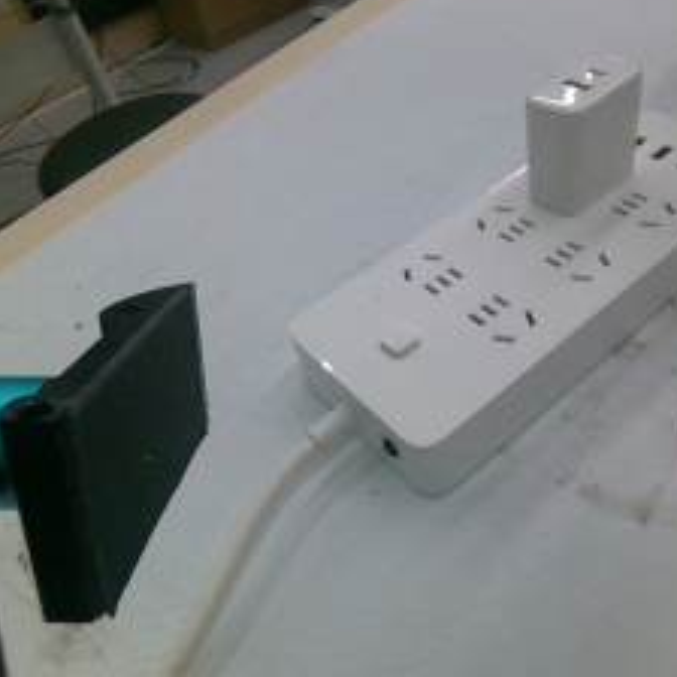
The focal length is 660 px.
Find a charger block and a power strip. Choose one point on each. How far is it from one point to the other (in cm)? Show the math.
Charger block: at (581, 134), depth ≈ 25.3 cm
Power strip: at (539, 306), depth ≈ 24.2 cm
Offset across the image ≈ 7.0 cm
Depth offset = 25.3 − 24.2 = 1.1 cm
Distance = √(offset across the image² + depth offset²) = √(7.0² + 1.1²) = 7.1 cm
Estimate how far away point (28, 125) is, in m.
2.365
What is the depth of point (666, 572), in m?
0.194
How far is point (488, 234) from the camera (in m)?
0.277
